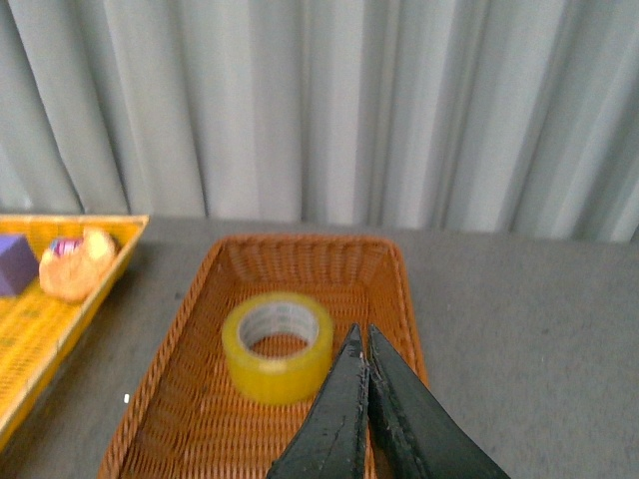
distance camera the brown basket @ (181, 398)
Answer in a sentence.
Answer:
The camera is 36.6 centimeters from the brown basket @ (181, 398).
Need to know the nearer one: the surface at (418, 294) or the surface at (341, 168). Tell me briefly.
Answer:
Closer: the surface at (418, 294)
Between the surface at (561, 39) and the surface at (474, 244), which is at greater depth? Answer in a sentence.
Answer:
It would be the surface at (474, 244).
